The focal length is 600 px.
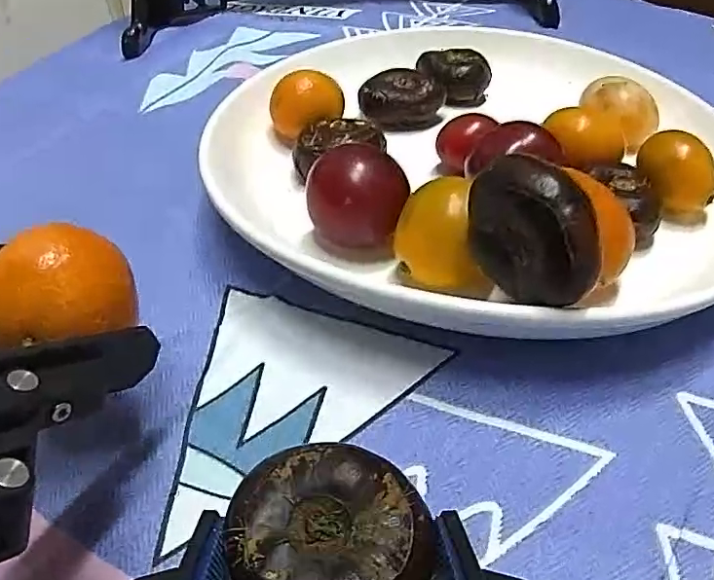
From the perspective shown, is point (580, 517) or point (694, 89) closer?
point (580, 517)

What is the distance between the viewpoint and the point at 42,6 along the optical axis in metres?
1.205

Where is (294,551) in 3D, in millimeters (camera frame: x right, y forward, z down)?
(-11, 101, 47)

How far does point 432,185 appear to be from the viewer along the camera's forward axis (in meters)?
0.197

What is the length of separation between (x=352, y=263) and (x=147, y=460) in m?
0.100

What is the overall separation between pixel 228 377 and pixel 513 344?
0.096 metres

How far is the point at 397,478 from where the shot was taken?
0.368 feet

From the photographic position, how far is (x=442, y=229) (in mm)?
188

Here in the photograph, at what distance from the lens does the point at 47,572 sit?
13.8 cm

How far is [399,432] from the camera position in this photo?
173 millimetres

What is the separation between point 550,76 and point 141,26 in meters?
0.370

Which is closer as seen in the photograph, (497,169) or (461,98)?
(497,169)

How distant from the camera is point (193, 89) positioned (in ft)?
1.291

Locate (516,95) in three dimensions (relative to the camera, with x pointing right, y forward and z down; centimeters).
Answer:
(9.2, 32.9, -11.5)

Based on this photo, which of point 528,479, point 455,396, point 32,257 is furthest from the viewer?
point 455,396

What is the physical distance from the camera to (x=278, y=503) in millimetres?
107

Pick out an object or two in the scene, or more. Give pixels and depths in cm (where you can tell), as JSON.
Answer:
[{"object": "plate", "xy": [696, 286]}, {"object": "dark brown water chestnut", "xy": [328, 541]}, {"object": "orange", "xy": [56, 286], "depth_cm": 13.5}]

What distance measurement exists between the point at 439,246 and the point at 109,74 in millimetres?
399
